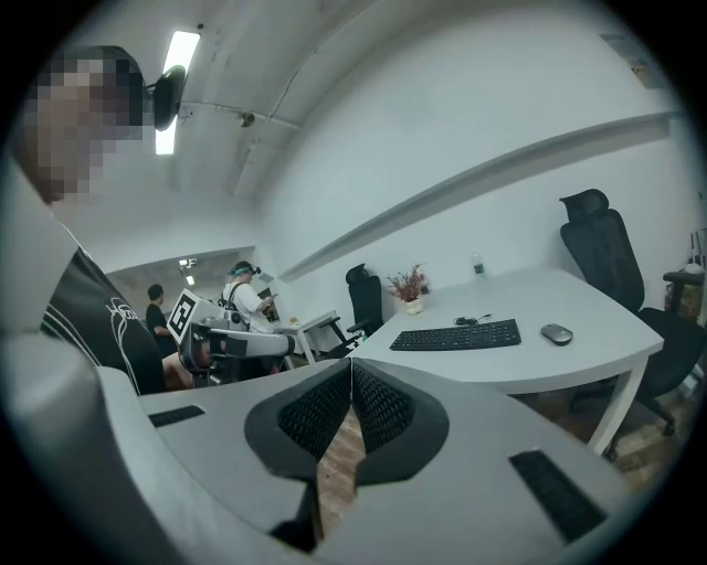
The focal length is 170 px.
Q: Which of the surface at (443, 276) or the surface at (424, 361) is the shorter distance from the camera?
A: The surface at (424, 361).
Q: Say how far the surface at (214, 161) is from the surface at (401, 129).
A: 2.496 m.
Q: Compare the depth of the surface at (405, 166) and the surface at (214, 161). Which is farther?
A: The surface at (214, 161).
